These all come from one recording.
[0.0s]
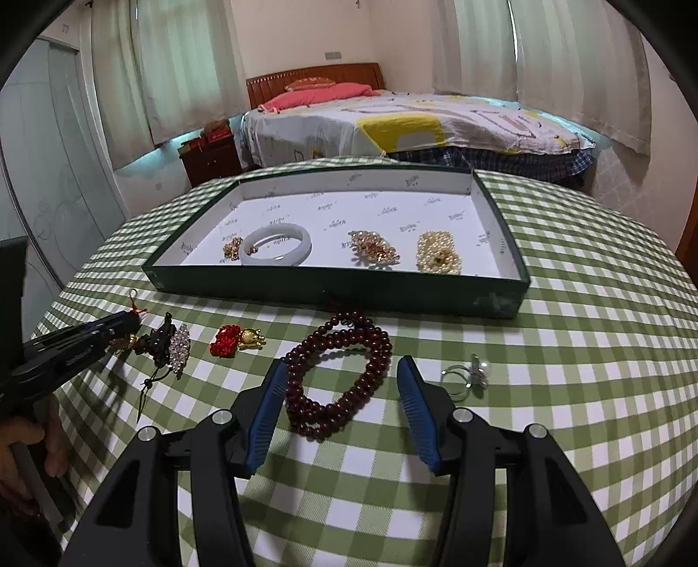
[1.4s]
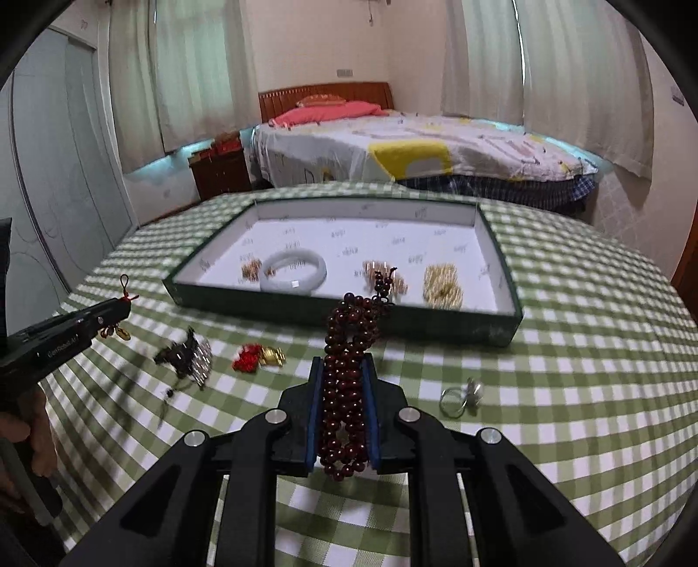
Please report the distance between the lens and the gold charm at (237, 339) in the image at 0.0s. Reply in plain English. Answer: I'd estimate 6.8 inches.
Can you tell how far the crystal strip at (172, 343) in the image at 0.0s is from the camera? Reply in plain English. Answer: Approximately 6.7 inches.
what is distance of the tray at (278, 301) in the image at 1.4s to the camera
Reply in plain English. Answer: The tray at (278, 301) in the image at 1.4s sits about 8.0 inches away.
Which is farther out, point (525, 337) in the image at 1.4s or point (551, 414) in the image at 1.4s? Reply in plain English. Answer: Point (525, 337) in the image at 1.4s is more distant.
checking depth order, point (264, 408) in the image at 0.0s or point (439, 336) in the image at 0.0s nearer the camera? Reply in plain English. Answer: The closer one is point (264, 408) in the image at 0.0s.
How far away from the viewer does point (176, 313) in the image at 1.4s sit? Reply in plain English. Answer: Looks like 9.9 inches.
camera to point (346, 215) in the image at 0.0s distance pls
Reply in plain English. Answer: Point (346, 215) in the image at 0.0s sits about 11.2 inches away.
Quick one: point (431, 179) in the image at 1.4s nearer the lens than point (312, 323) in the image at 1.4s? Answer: no
